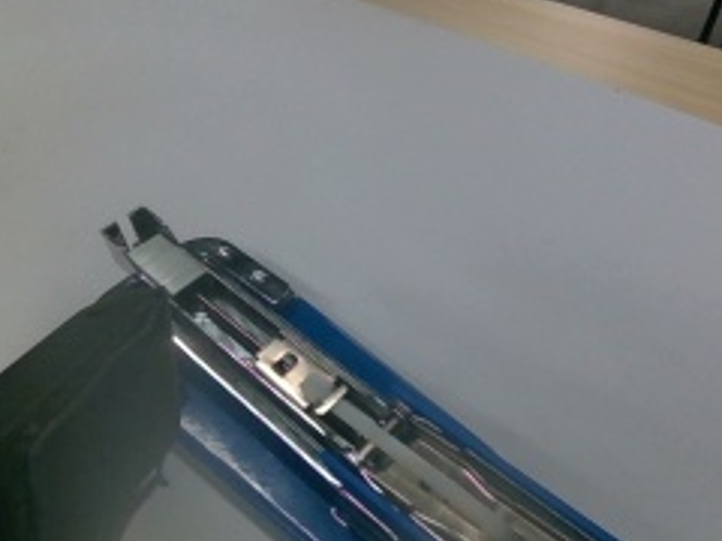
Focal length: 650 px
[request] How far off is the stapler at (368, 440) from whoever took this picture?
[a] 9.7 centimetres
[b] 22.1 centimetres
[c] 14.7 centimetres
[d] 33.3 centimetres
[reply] c
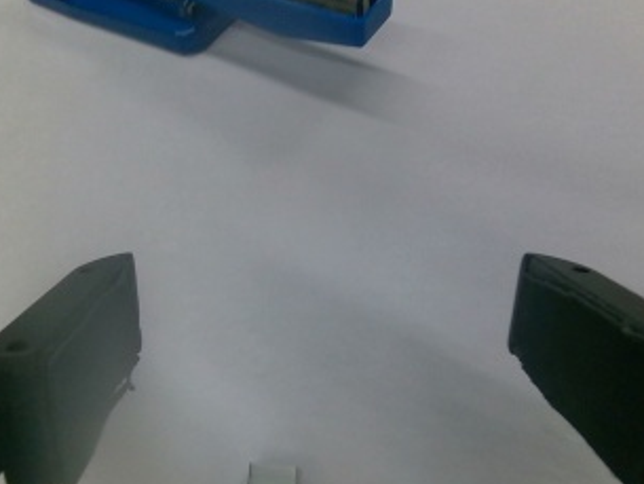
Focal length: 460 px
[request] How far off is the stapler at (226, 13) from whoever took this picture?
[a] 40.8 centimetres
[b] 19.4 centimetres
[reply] b
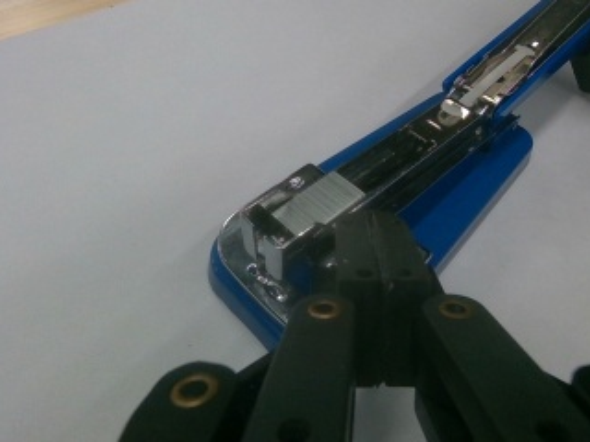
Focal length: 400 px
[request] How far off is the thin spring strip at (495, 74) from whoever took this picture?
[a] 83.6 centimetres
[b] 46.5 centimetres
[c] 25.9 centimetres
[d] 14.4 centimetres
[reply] d
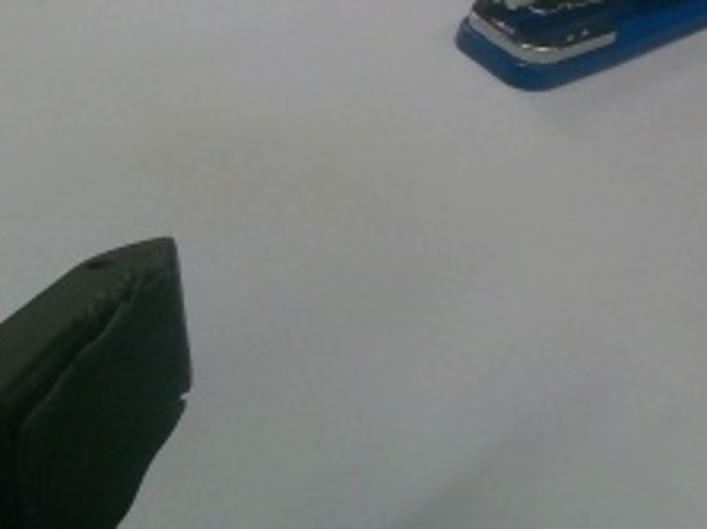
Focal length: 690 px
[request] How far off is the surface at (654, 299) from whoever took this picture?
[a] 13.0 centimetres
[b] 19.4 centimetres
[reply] b
